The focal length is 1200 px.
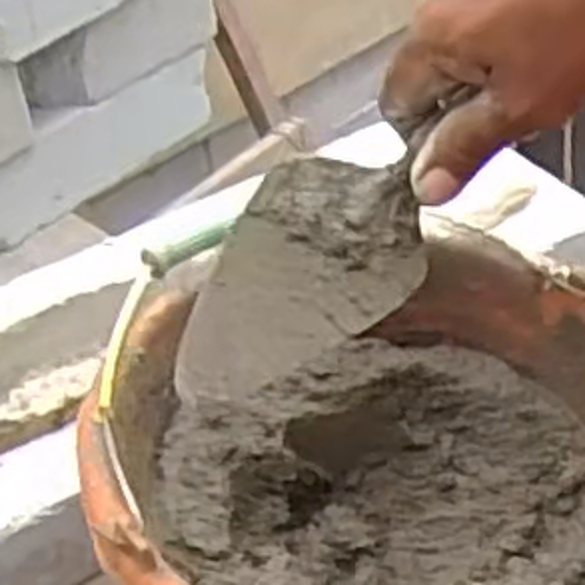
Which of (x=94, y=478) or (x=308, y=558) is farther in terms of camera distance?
(x=308, y=558)

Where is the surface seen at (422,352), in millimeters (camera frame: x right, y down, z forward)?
(71, 33, 648)

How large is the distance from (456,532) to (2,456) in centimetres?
27.1

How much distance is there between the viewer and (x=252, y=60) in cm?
222.4

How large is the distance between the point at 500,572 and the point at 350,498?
0.107m

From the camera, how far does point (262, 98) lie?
2258mm

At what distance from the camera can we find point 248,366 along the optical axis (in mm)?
532

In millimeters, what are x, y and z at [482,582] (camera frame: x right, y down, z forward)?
(90, 138, 557)

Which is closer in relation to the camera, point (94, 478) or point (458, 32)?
point (458, 32)

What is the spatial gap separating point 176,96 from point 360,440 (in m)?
0.509

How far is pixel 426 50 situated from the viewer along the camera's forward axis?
0.485 metres

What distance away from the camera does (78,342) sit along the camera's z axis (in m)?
0.757

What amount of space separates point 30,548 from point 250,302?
0.788 feet

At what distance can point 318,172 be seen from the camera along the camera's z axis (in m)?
0.555

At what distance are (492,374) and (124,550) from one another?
22.7cm

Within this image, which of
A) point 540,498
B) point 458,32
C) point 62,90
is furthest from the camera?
point 62,90

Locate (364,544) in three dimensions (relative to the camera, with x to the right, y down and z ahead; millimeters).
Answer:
(36, 128, 604)

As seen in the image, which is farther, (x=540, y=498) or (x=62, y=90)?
(x=62, y=90)

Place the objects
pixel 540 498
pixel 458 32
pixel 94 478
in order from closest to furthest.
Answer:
pixel 458 32, pixel 94 478, pixel 540 498

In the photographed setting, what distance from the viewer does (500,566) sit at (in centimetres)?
56.4

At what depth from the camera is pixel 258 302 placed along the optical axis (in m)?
0.538

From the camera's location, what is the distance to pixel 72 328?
2.512ft

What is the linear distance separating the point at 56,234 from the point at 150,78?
0.154m
